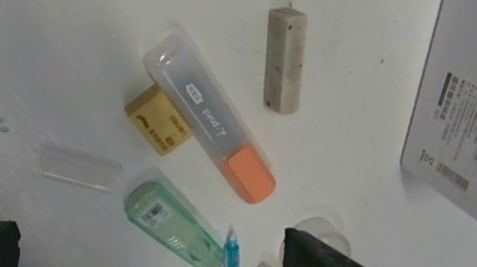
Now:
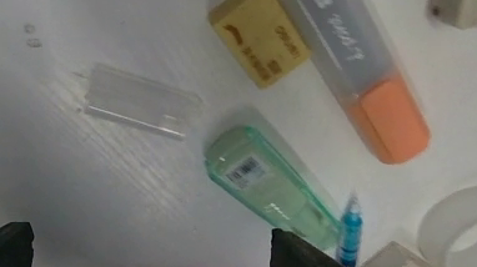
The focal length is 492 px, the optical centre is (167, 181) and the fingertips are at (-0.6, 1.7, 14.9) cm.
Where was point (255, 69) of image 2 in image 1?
[157, 143]
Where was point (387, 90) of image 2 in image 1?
[244, 154]
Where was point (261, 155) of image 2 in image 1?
[164, 201]
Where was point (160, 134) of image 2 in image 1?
[93, 190]
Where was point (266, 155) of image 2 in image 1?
[168, 201]
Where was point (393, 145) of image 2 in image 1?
[253, 190]
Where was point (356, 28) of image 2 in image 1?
[220, 115]
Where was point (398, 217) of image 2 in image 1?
[263, 243]
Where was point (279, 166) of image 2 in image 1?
[177, 209]
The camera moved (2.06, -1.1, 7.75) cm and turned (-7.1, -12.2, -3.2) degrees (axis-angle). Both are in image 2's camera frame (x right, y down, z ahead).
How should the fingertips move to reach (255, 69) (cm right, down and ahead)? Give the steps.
In image 1: (157, 143)
Lens distortion: small
With the camera's turn undone = (157, 143) rotated by (7.1, 12.2, 3.2) degrees = (268, 82)
Disparity in x = 268 − 255 = 13 px
Pixels from centre = 268 − 167 = 101 px
Depth = (focal length × move right − pixels from centre × move ahead) ÷ disparity = (492 × 2.06 − 101 × 7.75) ÷ 13 = (1013.52 − 782.75) ÷ 13 = 230.77 ÷ 13 = 17.8 cm
Right of the camera = (x − centre x) × depth ÷ focal length = (255 − 167) × 17.8 ÷ 492 = 3.2 cm
Down from the camera = (y − centre y) × depth ÷ focal length = (69 − 181) × 17.8 ÷ 492 = -4.1 cm
Offset = (right, down, depth) − fingertips = (3.2, -4.1, 17.8) − (-0.6, 1.7, 14.9) = (3.8, -5.8, 2.9) cm
Would closing now pinch that exact spot? no
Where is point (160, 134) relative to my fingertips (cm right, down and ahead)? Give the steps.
In image 1: (93, 190)
Lens distortion: small
With the camera's turn undone = (93, 190) rotated by (7.1, 12.2, 3.2) degrees = (200, 128)
Disparity in x = 200 − 160 = 40 px
Pixels from centre = 200 − 167 = 33 px
Depth = (focal length × move right − pixels from centre × move ahead) ÷ disparity = (492 × 2.06 − 33 × 7.75) ÷ 40 = (1013.52 − 255.75) ÷ 40 = 757.77 ÷ 40 = 18.9 cm
Right of the camera = (x − centre x) × depth ÷ focal length = (160 − 167) × 18.9 ÷ 492 = -0.3 cm
Down from the camera = (y − centre y) × depth ÷ focal length = (134 − 181) × 18.9 ÷ 492 = -1.8 cm
Offset = (right, down, depth) − fingertips = (-0.3, -1.8, 18.9) − (-0.6, 1.7, 14.9) = (0.3, -3.5, 4.0) cm
Would closing now pinch that exact spot? no
